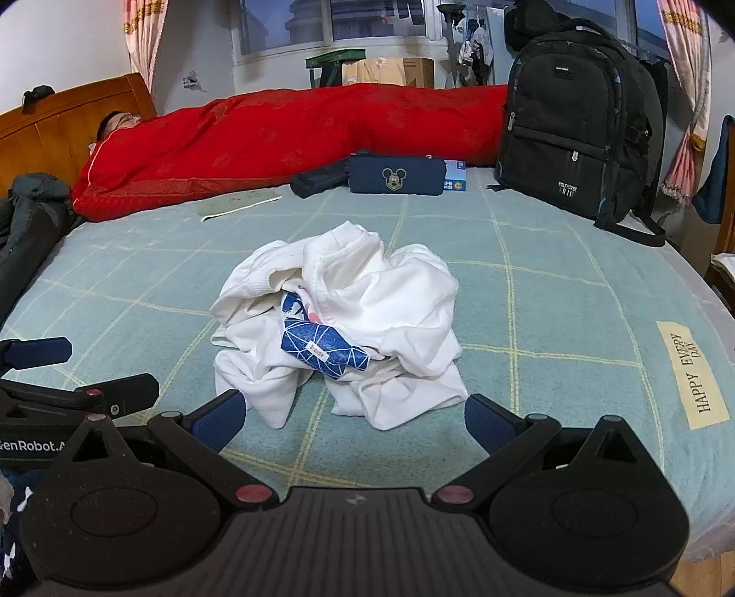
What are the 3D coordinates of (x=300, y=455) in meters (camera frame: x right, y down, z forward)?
(-0.041, 0.104, 0.238)

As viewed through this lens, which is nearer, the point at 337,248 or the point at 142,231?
the point at 337,248

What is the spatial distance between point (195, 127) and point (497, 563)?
115.6 cm

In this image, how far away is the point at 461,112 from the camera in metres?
0.73

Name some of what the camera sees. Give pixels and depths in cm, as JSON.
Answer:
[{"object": "green checked bed sheet", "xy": [551, 331], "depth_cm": 31.3}, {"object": "hem lobes", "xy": [276, 404], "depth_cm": 25.1}, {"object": "white garment", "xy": [340, 322], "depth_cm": 25.2}]

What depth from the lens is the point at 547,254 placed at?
17.03 inches

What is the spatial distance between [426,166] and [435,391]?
51.8 centimetres

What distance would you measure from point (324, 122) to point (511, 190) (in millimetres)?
491

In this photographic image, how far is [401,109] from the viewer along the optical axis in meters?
0.75

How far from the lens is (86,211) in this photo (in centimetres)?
77.4

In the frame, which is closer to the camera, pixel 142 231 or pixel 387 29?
pixel 142 231

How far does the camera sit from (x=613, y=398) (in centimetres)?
24.1

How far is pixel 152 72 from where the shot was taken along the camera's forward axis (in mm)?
1226

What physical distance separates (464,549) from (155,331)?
403mm

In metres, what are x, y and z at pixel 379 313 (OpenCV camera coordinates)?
(0.018, -0.002, 0.261)

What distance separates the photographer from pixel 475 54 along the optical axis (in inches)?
51.07

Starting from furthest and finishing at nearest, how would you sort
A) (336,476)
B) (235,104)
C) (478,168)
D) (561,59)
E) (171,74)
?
(171,74) > (235,104) > (478,168) > (561,59) > (336,476)

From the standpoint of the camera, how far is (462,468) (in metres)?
0.22
